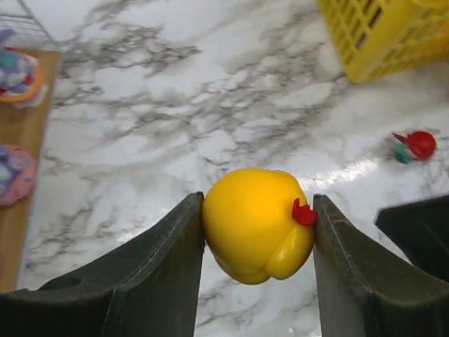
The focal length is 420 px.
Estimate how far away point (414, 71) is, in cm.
53.7
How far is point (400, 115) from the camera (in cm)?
51.8
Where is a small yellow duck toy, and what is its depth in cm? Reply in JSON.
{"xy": [259, 219], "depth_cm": 13.0}
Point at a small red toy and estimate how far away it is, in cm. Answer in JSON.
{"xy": [418, 144], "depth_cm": 45.8}
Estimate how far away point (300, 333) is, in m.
0.44
